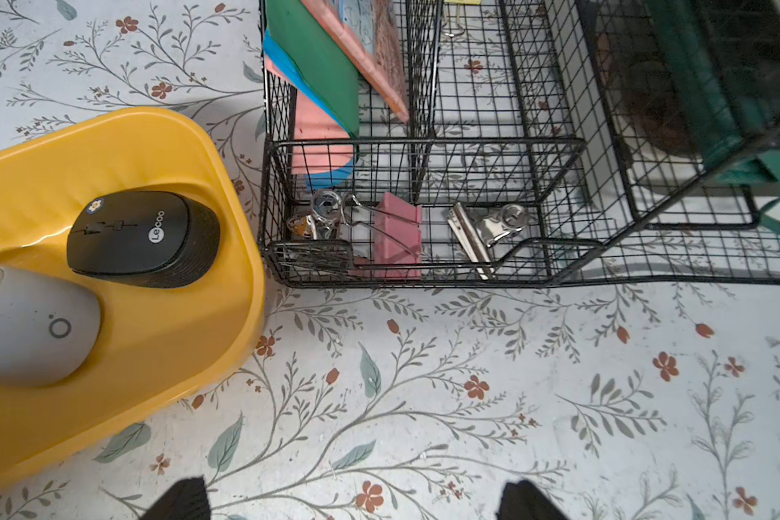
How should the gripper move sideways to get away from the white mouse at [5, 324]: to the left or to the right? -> right
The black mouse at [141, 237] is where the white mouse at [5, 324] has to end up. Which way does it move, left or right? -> right
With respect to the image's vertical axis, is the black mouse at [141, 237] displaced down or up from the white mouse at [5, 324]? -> up
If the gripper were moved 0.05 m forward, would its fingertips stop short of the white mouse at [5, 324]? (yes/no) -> Yes
